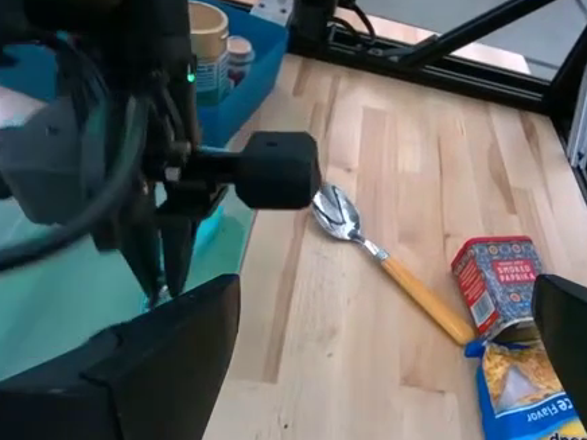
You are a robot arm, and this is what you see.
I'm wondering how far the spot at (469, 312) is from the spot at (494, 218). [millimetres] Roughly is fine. roughly 129 mm
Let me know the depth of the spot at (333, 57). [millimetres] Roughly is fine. 579 mm.
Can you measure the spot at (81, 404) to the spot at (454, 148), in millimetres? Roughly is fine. That's roughly 505 mm.
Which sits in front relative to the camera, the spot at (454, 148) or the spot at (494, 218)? It's the spot at (494, 218).
